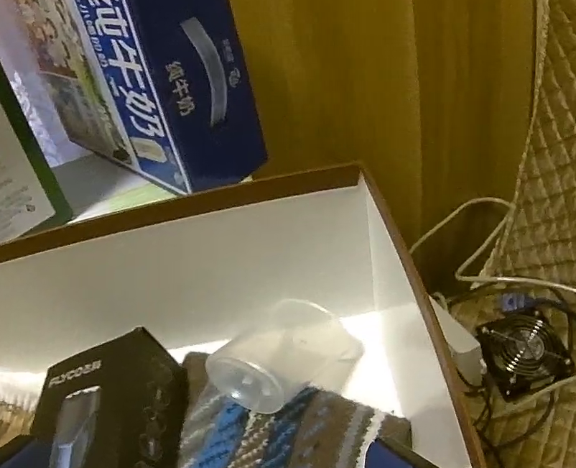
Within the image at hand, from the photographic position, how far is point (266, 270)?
1.053 feet

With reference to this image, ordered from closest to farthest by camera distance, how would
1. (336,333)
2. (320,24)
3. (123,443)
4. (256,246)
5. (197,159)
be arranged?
(123,443) < (256,246) < (336,333) < (197,159) < (320,24)

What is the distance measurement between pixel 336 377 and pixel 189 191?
0.768 feet

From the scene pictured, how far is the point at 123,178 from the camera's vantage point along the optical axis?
1.811ft

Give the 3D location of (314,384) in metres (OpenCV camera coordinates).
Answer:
(0.017, 0.087, 0.305)

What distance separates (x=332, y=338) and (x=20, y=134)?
1.073 feet

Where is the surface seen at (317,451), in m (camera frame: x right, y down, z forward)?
(0.018, 0.112, 0.263)

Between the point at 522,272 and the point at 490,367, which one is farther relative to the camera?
the point at 522,272

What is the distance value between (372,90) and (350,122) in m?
0.052

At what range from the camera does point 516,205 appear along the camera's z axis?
727 mm

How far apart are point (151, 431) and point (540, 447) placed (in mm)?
542

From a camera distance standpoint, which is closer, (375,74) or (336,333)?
(336,333)

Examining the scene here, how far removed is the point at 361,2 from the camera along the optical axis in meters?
0.600

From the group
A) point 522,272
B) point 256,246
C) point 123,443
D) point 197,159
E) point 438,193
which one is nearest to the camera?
point 123,443

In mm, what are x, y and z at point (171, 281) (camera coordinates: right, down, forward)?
(-70, 28, 317)

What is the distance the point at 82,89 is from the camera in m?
0.519

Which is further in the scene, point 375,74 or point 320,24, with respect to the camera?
point 375,74

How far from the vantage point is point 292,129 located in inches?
26.40

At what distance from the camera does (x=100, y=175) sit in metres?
0.567

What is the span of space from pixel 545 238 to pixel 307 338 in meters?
0.479

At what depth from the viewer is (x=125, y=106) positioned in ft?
1.546

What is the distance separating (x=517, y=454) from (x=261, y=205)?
0.513 meters

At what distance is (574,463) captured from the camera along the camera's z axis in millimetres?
560
